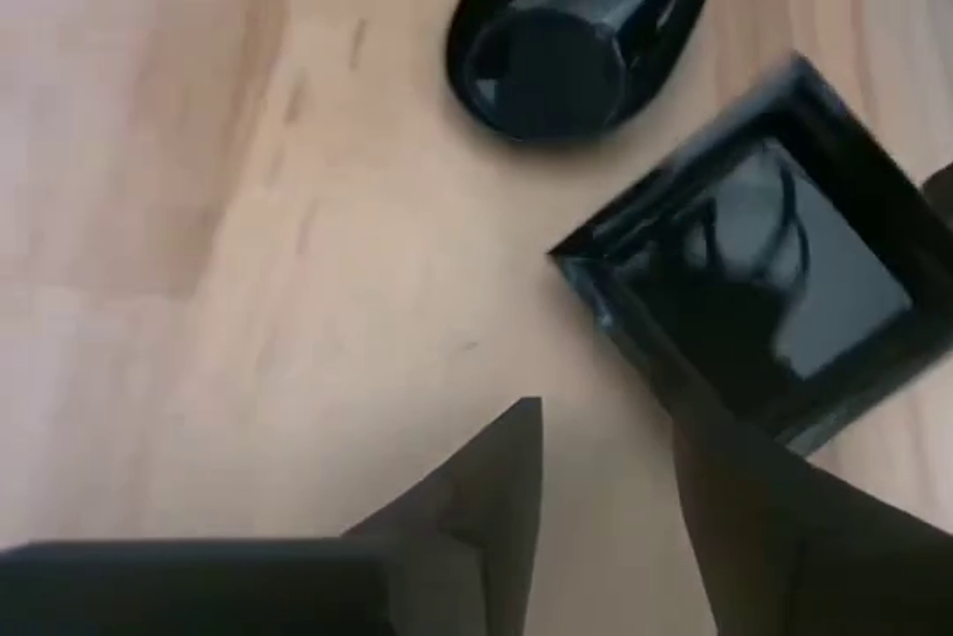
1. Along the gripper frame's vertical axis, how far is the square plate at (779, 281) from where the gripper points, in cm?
Up: 2.3 cm
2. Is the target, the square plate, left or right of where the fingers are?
Right
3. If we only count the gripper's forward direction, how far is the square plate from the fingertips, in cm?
Approx. 1.5 cm
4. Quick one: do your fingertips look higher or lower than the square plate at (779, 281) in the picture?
Lower
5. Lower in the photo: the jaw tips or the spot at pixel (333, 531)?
The spot at pixel (333, 531)
